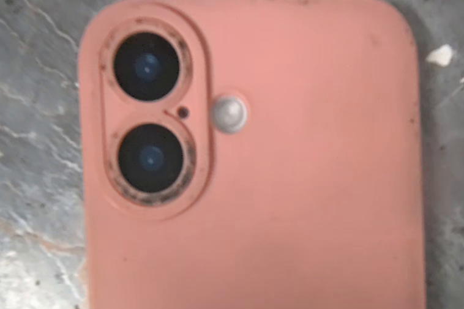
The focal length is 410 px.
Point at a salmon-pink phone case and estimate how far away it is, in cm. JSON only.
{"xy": [259, 270], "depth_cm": 8.8}
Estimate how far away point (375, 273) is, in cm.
8.9
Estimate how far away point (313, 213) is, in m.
0.088
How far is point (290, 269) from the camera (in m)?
0.088
